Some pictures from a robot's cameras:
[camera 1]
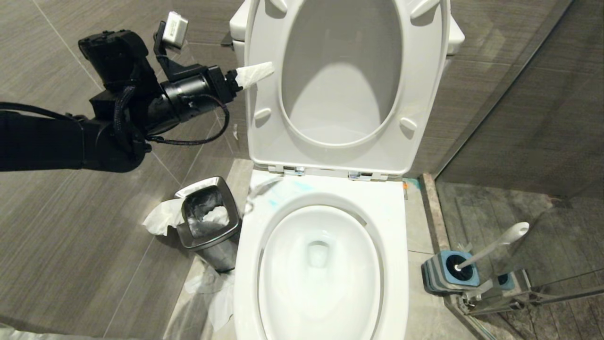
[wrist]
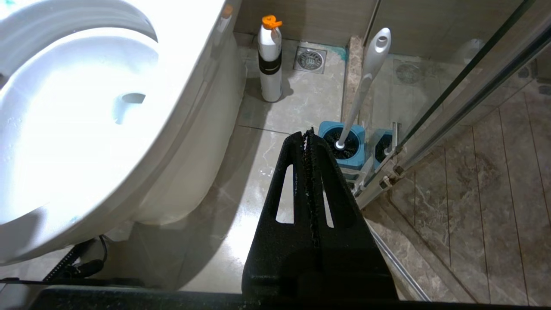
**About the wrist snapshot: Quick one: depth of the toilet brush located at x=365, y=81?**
16.2 inches.

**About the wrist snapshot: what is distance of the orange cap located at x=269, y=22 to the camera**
23.1 inches.

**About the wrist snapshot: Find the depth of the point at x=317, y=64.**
34.9 inches.

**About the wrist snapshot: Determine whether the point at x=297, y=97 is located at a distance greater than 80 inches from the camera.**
No.

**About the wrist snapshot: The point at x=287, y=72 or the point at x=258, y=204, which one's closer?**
The point at x=258, y=204.

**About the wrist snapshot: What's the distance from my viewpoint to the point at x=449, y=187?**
27.2 inches.

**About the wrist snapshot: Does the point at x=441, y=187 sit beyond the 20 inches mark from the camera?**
Yes.

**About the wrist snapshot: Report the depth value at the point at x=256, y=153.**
30.0 inches.

